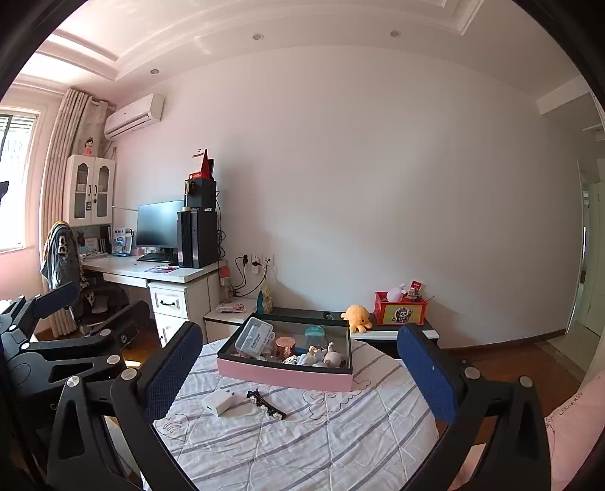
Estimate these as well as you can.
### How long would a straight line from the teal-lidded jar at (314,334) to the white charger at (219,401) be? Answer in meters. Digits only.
0.31

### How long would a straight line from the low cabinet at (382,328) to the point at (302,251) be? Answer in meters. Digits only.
0.74

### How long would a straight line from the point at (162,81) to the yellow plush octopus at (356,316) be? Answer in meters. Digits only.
2.83

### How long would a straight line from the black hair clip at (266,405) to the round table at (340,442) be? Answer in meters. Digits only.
0.15

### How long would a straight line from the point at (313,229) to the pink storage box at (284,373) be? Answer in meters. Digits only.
1.24

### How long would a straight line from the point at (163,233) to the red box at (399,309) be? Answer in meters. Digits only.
1.77

